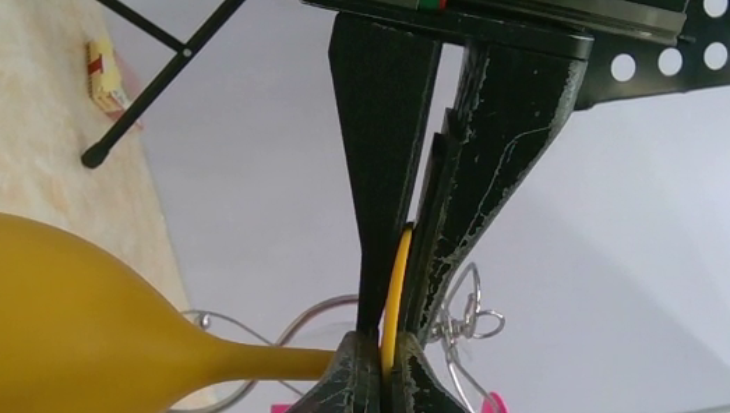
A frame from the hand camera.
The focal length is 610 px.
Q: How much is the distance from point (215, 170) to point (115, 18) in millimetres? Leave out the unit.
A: 209
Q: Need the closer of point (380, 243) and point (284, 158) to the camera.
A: point (380, 243)
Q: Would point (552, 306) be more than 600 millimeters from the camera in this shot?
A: yes
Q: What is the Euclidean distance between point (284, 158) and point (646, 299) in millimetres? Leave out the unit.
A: 568
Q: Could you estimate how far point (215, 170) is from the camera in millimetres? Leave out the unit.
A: 808
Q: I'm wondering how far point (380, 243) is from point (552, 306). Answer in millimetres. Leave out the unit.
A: 790
